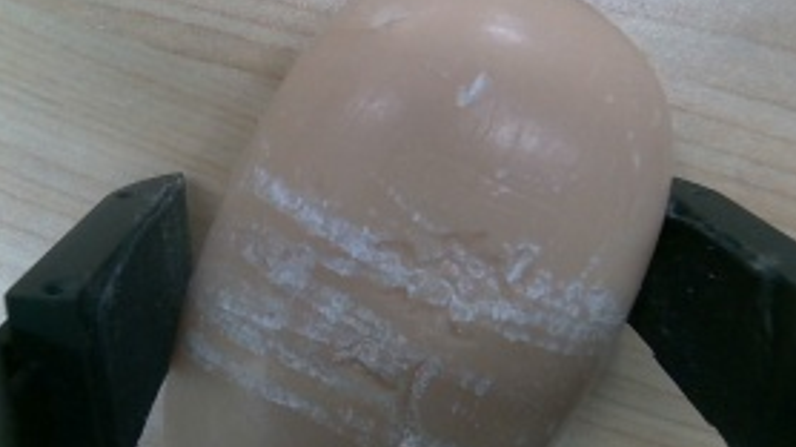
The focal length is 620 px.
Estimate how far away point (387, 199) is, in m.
0.07
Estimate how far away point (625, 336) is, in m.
0.11
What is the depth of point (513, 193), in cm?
7.0
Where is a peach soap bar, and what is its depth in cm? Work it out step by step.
Location: (428, 244)
Opposite edges: (226, 192), (607, 351)
Apparent span = √((607 − 226)² + (351 − 192)²) = 413 px
Actual span ≈ 5.1 cm
Depth = focal length × actual span / apparent span = 620 × 5.1 / 413 = 7.7 cm
